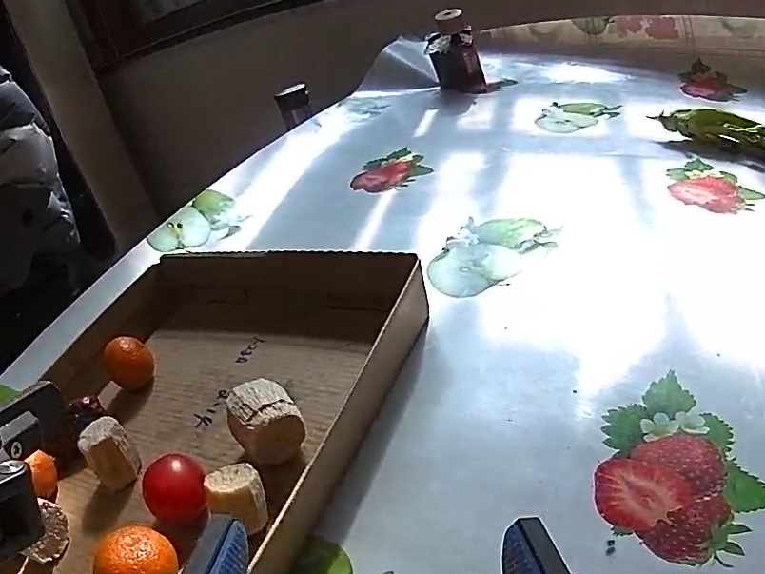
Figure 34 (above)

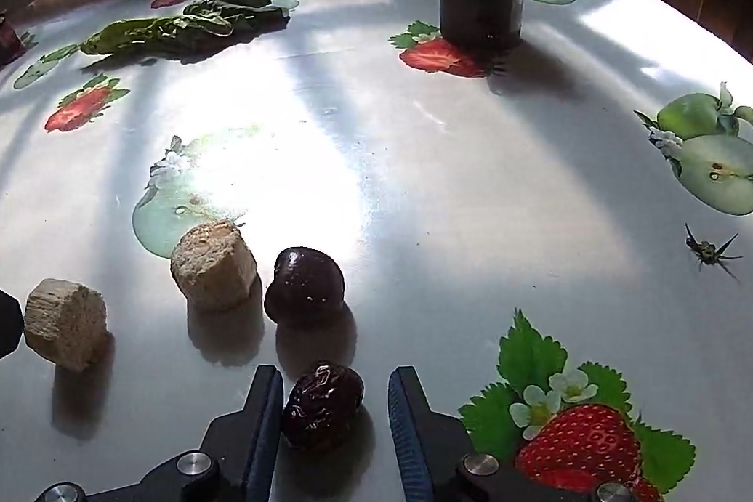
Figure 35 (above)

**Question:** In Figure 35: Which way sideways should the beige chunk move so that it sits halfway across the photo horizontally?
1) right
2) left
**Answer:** 1

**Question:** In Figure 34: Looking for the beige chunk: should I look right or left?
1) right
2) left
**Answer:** 2

